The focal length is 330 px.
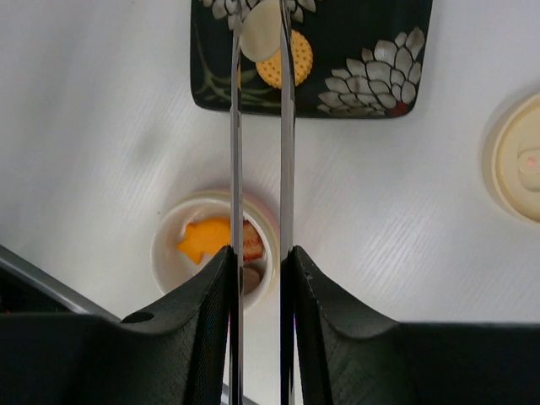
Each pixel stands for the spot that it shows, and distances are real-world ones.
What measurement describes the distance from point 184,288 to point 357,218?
240 mm

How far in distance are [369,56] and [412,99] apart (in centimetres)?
5.4

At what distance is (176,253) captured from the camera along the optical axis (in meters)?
0.312

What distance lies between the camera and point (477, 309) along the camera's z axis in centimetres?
30.5

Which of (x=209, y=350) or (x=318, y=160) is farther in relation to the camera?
(x=318, y=160)

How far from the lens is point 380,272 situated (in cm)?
31.3

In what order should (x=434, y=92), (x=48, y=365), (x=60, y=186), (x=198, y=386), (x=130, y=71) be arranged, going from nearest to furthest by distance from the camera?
(x=48, y=365) → (x=198, y=386) → (x=434, y=92) → (x=130, y=71) → (x=60, y=186)

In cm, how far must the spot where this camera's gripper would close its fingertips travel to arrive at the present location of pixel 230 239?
15.2

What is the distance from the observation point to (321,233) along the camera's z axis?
12.44 inches

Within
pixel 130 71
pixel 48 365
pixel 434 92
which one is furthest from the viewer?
pixel 130 71

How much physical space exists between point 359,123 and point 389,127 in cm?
2.6

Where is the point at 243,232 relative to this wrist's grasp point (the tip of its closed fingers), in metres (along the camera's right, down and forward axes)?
(-0.020, 0.004, 0.144)

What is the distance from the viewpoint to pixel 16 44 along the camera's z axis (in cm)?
33.3

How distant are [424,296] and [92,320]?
0.331m

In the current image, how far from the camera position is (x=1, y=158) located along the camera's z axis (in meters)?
0.356

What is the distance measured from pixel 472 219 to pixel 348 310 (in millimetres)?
270

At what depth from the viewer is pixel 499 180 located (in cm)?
27.6

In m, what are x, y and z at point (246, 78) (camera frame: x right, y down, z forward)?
(-0.021, -0.112, 0.293)

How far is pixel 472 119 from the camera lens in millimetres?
281

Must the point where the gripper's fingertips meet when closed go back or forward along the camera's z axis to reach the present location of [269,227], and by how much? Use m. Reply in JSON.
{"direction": "forward", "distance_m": 0.132}

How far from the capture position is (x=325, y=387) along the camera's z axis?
62 mm

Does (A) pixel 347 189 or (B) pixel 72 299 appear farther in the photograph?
(B) pixel 72 299

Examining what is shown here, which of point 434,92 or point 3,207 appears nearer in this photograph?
point 434,92

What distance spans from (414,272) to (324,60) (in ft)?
0.689

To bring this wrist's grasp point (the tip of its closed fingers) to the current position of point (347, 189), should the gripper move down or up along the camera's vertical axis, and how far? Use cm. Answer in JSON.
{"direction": "up", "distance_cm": 3.5}

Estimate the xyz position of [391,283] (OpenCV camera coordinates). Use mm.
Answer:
(115, 74, 313)

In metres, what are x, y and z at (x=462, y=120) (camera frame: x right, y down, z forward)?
(0.166, -0.073, 0.282)
